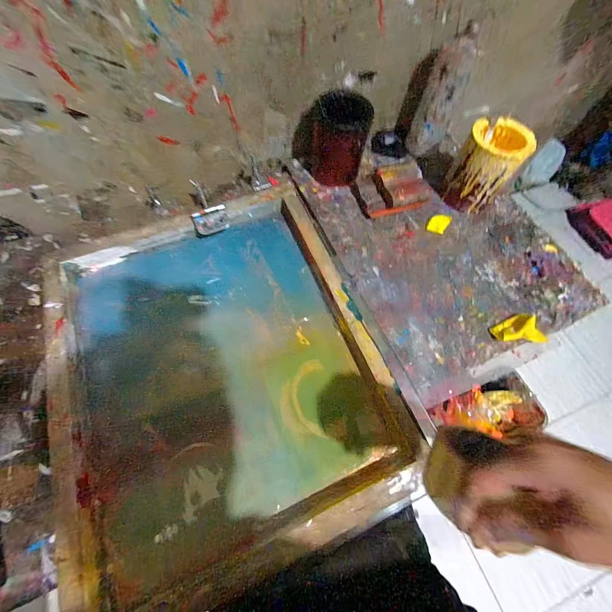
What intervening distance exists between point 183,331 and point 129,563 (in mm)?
295

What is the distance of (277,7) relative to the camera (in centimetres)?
42.6

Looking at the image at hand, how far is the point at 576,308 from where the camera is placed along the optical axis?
1.687ft

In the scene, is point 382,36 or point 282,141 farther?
point 282,141

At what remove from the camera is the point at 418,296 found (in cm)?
52.6

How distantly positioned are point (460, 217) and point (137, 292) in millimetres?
632

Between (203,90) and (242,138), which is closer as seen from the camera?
(203,90)

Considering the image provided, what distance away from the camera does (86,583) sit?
0.321m

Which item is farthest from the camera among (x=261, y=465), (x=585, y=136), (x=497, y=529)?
(x=585, y=136)

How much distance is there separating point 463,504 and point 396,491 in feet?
0.546

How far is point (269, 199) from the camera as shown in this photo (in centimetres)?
57.2

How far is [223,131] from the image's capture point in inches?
21.93

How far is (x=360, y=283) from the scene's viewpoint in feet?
1.742

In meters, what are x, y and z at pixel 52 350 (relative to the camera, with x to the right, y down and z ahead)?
(-0.368, 0.065, 0.420)

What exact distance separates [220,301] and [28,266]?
1.211 ft

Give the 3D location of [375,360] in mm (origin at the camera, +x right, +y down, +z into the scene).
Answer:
(105, 83, 435)

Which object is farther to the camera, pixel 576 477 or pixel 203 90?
pixel 203 90

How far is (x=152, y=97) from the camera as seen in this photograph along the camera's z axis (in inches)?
18.35

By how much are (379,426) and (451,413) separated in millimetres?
481

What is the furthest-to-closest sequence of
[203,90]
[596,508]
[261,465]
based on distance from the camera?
[203,90], [261,465], [596,508]

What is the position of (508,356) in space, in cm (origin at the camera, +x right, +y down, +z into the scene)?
(61.6, 15.5, 88.1)

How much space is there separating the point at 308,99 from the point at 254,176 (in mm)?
179

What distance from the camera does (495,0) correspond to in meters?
0.514
